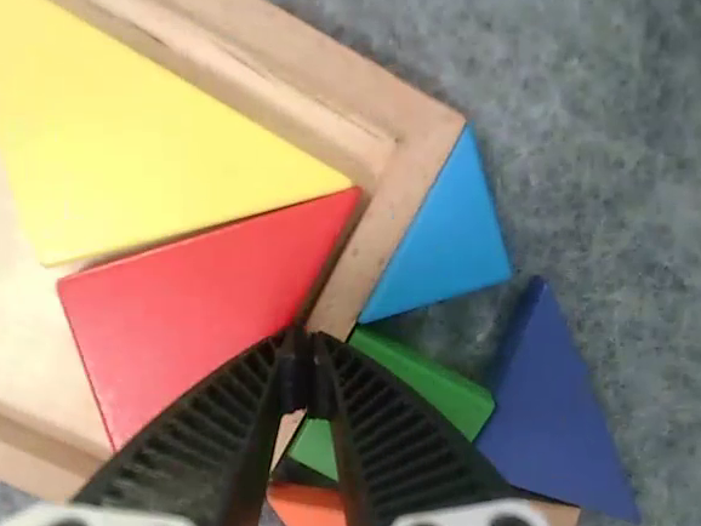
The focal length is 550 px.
Q1. Estimate depth: the surface at column 472, row 461. Give it in centimetres. Number only.
A1. 8.9

Q2. How far is the yellow triangle at column 131, row 137 from the light blue triangle at column 445, row 240 (centimetres)? Number only.
A2. 7.0

Q3. Can you tell how far the yellow triangle at column 131, row 137 is from the camera (centimetres)? Number only.
A3. 11.4

Q4. Give me the depth of the light blue triangle at column 445, row 240. Give it in centimetres. Number only.
A4. 12.0

Q5. Which sits in front relative to the camera, the surface at column 41, row 224 or the surface at column 187, row 520?
A5. surface at column 187, row 520

